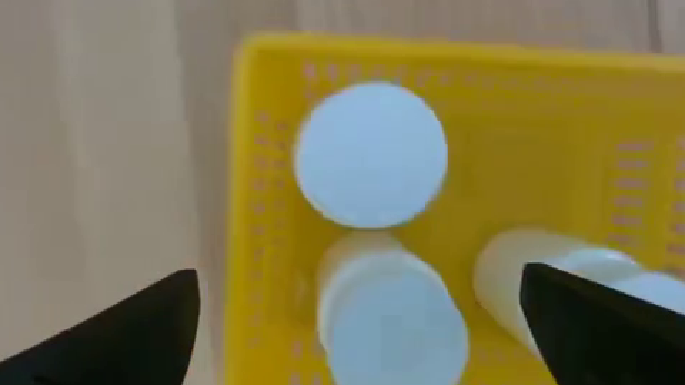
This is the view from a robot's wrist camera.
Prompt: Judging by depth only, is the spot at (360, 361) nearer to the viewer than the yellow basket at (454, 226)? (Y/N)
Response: Y

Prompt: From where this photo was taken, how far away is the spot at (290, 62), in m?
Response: 0.129 m

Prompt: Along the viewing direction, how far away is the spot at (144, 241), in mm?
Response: 182 mm

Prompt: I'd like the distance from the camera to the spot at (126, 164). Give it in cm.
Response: 18.0 cm

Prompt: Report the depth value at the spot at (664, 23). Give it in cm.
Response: 19.4 cm

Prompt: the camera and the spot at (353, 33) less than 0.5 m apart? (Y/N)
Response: Y

